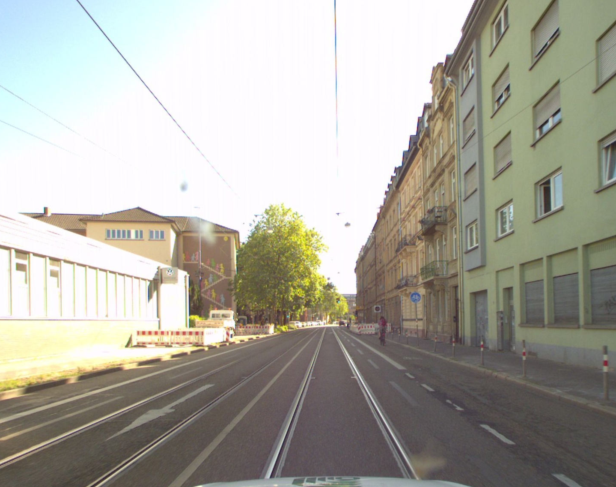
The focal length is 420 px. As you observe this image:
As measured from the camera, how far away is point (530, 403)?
724 centimetres

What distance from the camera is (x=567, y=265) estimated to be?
1313 cm

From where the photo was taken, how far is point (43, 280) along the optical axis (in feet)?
61.7

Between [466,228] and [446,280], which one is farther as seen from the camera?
[446,280]

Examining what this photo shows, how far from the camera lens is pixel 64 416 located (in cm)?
667

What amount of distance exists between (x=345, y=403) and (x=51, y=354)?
54.9ft

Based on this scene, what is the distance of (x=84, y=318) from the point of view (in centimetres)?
2122

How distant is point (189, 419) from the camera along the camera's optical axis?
20.7ft

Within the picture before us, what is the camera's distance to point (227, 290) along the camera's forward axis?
5804 centimetres

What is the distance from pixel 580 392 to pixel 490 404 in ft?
7.15

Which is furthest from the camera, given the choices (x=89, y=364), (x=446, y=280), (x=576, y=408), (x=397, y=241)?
(x=397, y=241)

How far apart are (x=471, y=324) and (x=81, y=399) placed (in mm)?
18669

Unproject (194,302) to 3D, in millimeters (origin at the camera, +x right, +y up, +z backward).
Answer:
(-11325, -5854, -41516)

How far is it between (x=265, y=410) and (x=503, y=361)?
9998mm

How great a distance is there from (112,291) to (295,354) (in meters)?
12.3

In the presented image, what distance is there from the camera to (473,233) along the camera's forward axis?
70.4 feet

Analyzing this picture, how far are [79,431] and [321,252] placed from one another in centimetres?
5168

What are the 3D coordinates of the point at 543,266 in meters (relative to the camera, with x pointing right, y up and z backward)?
(8.34, -0.80, -14.51)

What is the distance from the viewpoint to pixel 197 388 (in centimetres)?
932

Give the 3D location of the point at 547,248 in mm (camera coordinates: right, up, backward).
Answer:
(8170, -183, -14062)

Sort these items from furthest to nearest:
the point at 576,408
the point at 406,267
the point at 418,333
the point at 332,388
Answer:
the point at 406,267, the point at 418,333, the point at 332,388, the point at 576,408

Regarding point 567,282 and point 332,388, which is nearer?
point 332,388
